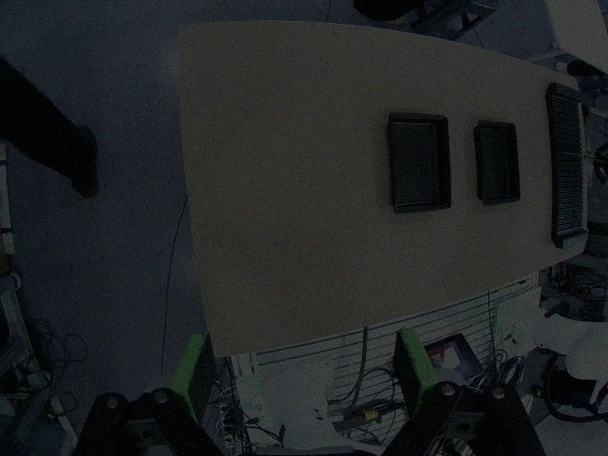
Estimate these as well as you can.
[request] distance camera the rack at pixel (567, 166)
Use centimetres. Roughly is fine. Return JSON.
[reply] {"result_cm": 79}
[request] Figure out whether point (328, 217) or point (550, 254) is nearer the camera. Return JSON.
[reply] {"result": "point (328, 217)"}
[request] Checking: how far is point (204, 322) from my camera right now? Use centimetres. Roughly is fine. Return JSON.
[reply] {"result_cm": 146}
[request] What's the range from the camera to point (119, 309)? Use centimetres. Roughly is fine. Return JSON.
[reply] {"result_cm": 135}
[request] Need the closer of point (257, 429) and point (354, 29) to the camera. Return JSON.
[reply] {"result": "point (354, 29)"}
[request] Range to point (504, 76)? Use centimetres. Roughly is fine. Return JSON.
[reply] {"result_cm": 70}
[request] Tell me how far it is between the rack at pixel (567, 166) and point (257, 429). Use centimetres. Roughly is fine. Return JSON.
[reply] {"result_cm": 113}
